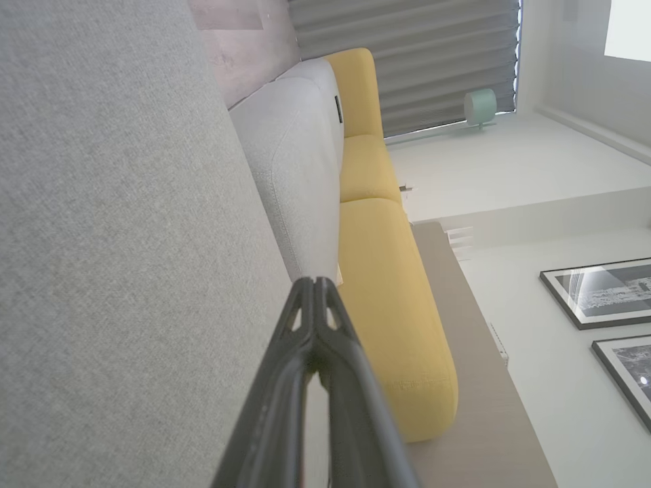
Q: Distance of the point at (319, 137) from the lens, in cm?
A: 110 cm
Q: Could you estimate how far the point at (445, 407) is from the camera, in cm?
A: 88 cm
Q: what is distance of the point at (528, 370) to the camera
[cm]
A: 141 cm
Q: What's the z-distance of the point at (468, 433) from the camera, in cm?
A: 97 cm
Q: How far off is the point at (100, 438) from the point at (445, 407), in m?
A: 0.93 m
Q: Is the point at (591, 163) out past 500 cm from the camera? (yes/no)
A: No
